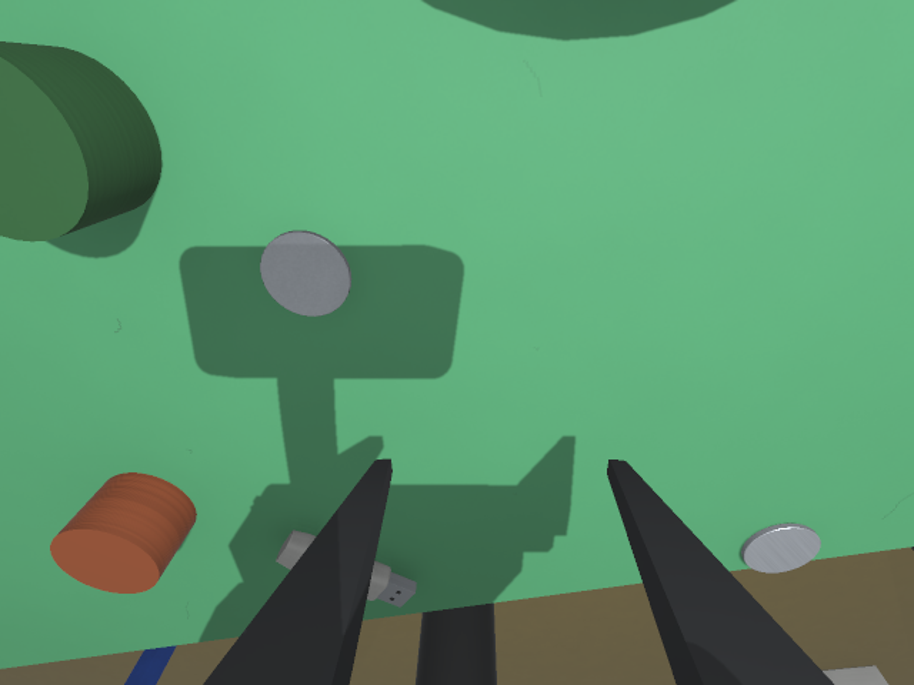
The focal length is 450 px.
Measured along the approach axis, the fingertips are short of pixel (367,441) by 2.3 centimetres.
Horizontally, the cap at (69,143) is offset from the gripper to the left.
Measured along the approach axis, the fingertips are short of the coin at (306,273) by 1.9 centimetres.
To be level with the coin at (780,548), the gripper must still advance 2.2 centimetres.
